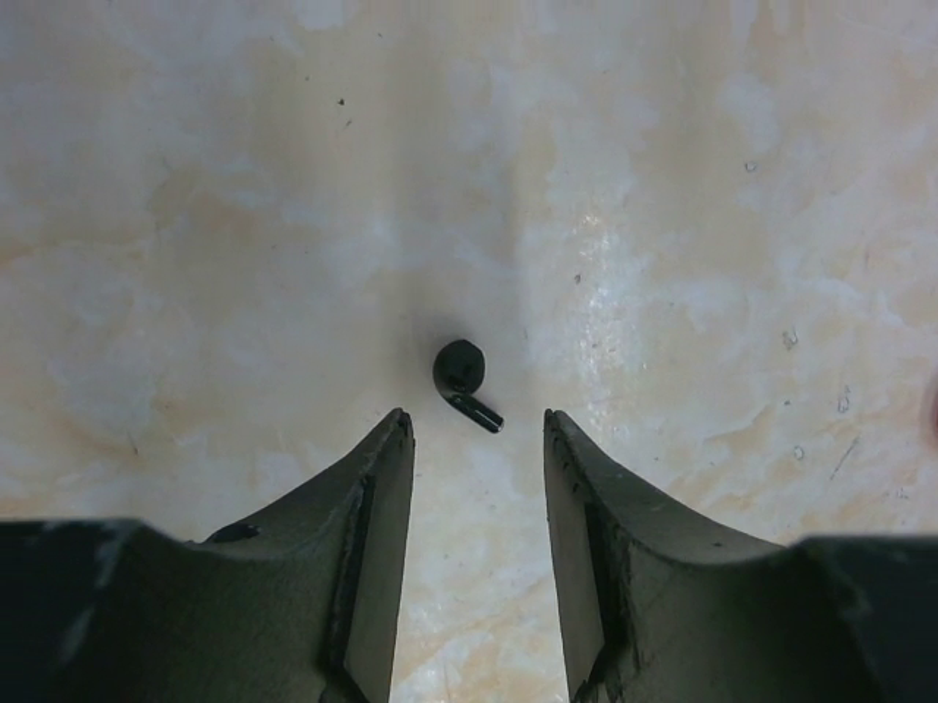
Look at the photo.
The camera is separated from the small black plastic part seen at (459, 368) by 16.8 cm.
